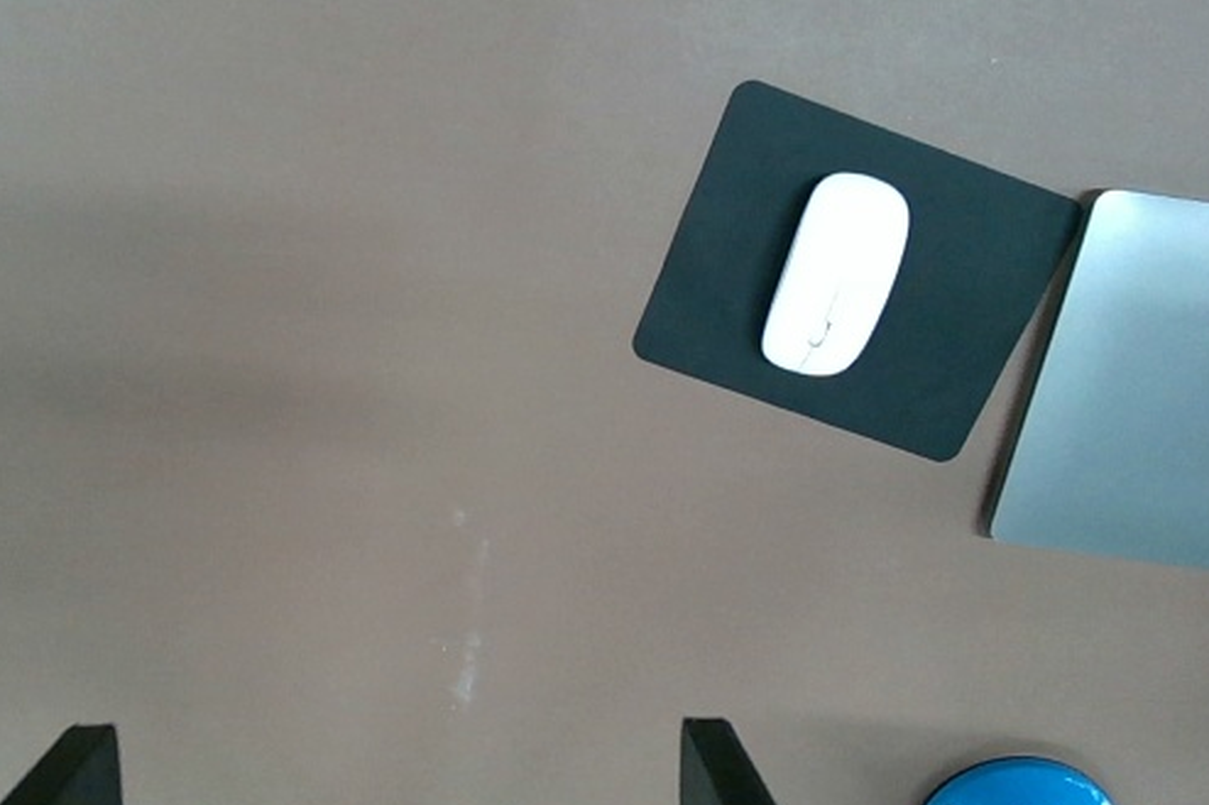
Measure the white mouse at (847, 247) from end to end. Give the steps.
Physical size ≈ 11.1 cm
Endpoints: (806, 373), (871, 176)
Apparent size = √((871 - 806)² + (373 - 176)²) = 207 px
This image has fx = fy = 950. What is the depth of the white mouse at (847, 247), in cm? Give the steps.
Depth = focal length · physical size / apparent size = 950 · 11.1 / 207 = 50.9 cm
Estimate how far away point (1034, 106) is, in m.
0.501
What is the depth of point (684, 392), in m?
0.553
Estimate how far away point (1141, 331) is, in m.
0.526
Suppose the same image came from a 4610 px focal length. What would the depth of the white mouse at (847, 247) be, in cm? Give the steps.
Depth = focal length · physical size / apparent size = 4610 · 11.1 / 207 = 247.2 cm
